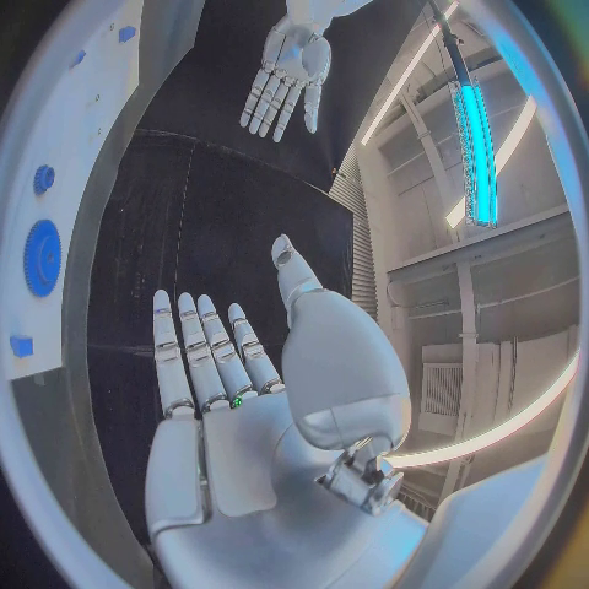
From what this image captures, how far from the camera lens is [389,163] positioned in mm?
2039

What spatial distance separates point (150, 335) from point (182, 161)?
703 mm

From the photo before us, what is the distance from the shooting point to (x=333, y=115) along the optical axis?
0.86 metres

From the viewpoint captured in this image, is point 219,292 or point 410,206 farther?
point 410,206

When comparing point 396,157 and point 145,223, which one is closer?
point 145,223

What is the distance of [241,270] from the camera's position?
0.80 m

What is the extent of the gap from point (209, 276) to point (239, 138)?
0.67 meters

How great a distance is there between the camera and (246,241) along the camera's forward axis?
81.9cm

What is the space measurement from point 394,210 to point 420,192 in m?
0.56

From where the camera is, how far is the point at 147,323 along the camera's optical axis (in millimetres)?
567

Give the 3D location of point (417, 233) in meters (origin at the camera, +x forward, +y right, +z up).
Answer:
(1.975, 1.931, 0.727)

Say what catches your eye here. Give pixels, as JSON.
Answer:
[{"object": "gear", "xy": [44, 257]}]

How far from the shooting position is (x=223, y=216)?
0.76 m

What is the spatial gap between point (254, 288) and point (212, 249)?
26.0 centimetres

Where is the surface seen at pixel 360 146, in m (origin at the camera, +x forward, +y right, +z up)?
(1.788, 0.968, 1.608)

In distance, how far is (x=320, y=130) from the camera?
3.046ft

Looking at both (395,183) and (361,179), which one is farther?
(395,183)

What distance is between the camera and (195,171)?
0.69m
